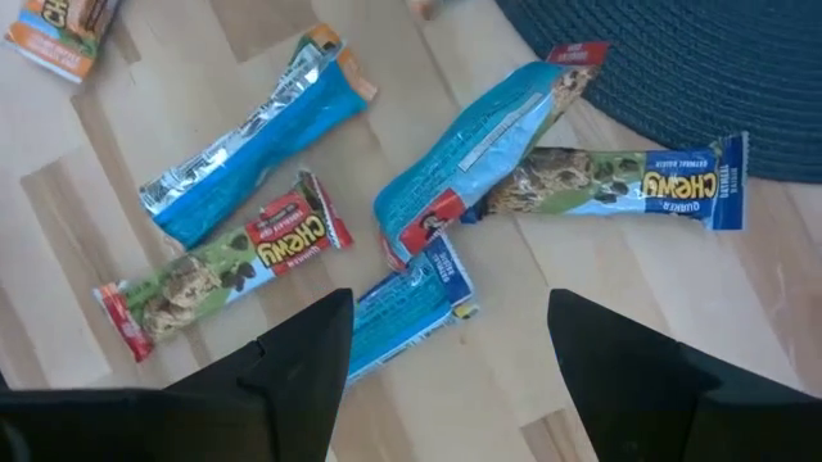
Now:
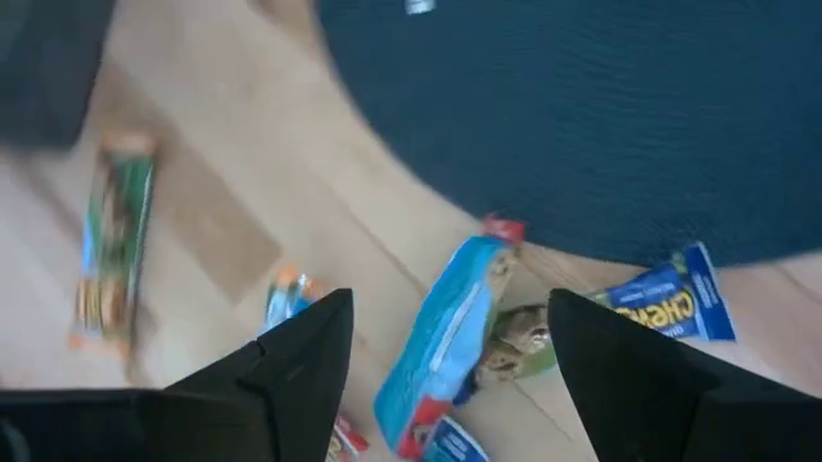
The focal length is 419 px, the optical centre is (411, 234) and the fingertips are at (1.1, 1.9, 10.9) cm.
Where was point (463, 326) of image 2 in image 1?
[512, 129]
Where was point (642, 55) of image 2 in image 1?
out of view
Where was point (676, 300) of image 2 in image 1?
[703, 178]
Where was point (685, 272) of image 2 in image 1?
[720, 156]
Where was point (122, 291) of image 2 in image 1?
out of view
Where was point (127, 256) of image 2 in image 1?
out of view
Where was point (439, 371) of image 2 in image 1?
[469, 171]
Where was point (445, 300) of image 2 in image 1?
[499, 101]
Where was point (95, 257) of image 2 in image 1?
out of view
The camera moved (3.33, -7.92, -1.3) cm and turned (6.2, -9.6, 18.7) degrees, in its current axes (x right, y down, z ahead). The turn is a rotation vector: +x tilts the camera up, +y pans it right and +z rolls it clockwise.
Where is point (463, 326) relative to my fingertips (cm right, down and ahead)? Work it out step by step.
In image 1: (512, 129)
Lens distortion: small
Without the rotation = (512, 129) rotated by (-6.2, 9.6, -18.7) degrees = (552, 133)
Disparity in y = 133 - 326 = -193 px
Pixels from centre = 133 - 234 = -101 px
Depth = (focal length * move down - pixels from centre * move ahead) / disparity = (419 * (-7.92) - (-101) * (-1.3)) / (-193) = (-3318.48 - 131.3) / (-193) = -3449.78 / (-193) = 17.9 cm
Right of the camera = (x - centre x) * depth / focal length = (463 - 411) * 17.9 / 419 = 2.2 cm
Down from the camera = (y - centre y) * depth / focal length = (326 - 234) * 17.9 / 419 = 3.9 cm
Offset = (right, down, depth) - fingertips = (2.2, 3.9, 17.9) - (1.1, 1.9, 10.9) = (1.1, 2.0, 7.0) cm
Between the fingers? no
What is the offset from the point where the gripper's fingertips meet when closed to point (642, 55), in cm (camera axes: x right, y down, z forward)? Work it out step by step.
In image 1: out of view, so can't triangulate
Depth: about 19.8 cm
Right of the camera: about 11.1 cm
Down from the camera: about -8.6 cm
Offset = (right, down, depth) - fingertips = (11.1, -8.6, 19.8) - (1.1, 1.9, 10.9) = (10.0, -10.5, 8.9) cm
Between the fingers? no
